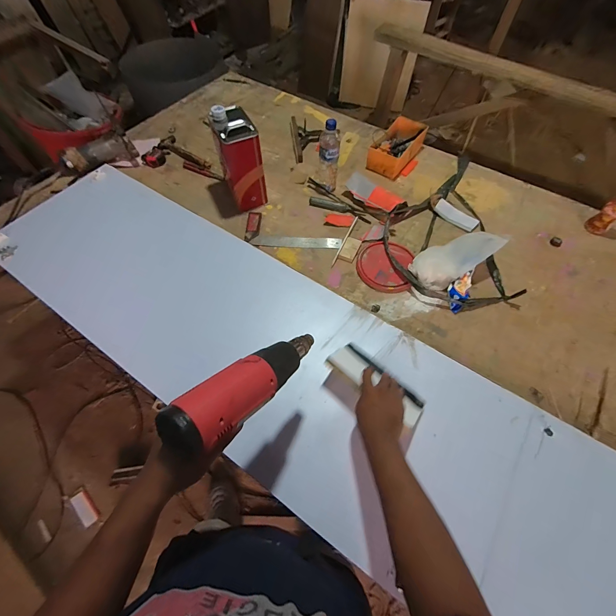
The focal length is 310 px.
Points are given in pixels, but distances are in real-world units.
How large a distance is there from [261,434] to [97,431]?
1348mm

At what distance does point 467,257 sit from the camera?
2.791 ft

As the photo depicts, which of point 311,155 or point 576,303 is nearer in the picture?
point 576,303

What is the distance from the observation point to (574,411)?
0.703 metres

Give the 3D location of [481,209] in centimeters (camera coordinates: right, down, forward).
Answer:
(59.2, -33.7, 104.5)

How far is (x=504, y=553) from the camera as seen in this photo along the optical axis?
549 mm

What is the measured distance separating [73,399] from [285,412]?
4.933ft

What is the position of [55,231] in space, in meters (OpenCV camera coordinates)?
(-0.797, -0.242, 0.971)

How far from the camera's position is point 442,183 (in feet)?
3.668

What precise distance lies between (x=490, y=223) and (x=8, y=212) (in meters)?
1.643

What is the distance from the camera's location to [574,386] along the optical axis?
730 mm

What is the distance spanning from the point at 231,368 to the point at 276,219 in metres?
0.704

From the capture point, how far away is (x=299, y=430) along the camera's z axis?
66.3 cm

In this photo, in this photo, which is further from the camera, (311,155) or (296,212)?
(311,155)

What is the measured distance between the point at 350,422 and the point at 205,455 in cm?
39.3

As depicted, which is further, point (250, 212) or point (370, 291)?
point (250, 212)

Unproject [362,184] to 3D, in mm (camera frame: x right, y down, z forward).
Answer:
(185, -417, 1037)

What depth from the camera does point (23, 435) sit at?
1.609m

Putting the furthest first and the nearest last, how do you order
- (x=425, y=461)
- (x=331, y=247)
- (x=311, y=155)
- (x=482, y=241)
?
(x=311, y=155) > (x=331, y=247) > (x=482, y=241) > (x=425, y=461)

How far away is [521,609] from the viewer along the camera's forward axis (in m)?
0.501

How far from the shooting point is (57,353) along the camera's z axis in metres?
1.745

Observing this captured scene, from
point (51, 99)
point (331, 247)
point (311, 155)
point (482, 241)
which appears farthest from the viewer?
point (51, 99)

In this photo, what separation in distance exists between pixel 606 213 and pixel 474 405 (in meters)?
0.803
